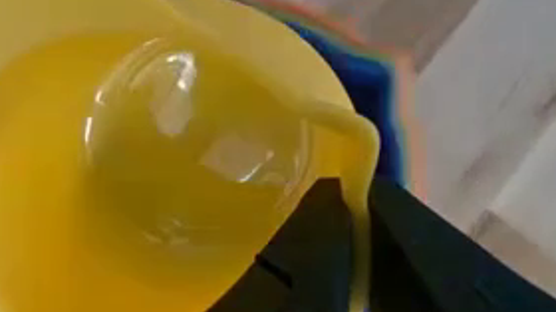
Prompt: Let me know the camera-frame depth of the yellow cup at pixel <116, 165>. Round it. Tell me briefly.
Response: Estimated at 0.13 m.

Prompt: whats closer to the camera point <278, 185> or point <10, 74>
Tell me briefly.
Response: Looks like point <10, 74>.

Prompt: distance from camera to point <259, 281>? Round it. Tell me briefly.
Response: It's about 0.07 m away.

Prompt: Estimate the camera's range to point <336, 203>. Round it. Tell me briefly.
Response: Somewhere near 0.09 m.

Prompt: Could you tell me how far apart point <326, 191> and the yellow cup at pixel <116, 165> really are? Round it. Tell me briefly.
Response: The distance is about 0.05 m.

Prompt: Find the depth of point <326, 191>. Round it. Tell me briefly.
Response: Approximately 0.10 m.

